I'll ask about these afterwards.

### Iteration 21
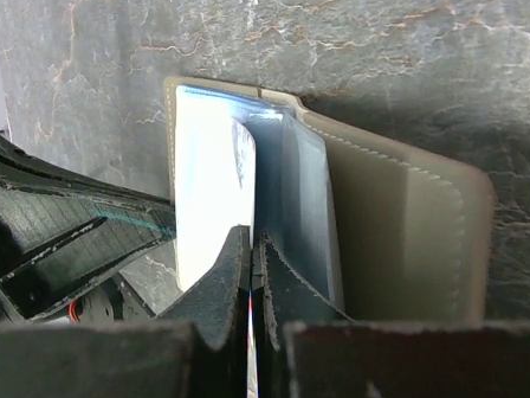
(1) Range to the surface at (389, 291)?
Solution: 12.2 centimeters
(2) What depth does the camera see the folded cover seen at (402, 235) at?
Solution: 11.4 centimeters
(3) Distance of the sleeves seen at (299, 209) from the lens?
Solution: 14.0 centimeters
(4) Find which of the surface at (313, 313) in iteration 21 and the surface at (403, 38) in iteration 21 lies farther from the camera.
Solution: The surface at (403, 38) in iteration 21
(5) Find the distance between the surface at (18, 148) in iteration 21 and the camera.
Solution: 21.3 centimeters

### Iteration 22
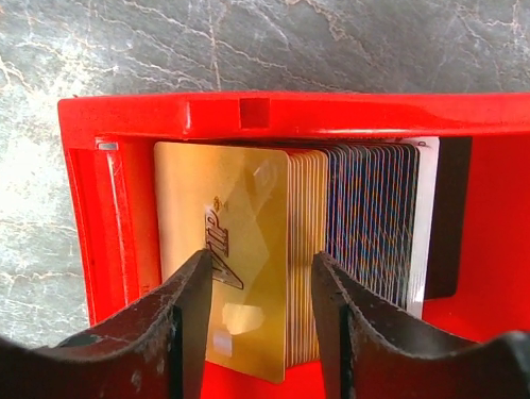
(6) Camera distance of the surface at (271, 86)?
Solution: 17.3 centimeters
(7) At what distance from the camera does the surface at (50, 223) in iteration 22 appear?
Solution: 17.0 centimeters
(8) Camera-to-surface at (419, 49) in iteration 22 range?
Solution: 18.0 centimeters
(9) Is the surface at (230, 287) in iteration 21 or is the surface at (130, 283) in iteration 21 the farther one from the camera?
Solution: The surface at (130, 283) in iteration 21
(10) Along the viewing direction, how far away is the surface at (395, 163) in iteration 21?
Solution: 11.1 centimeters
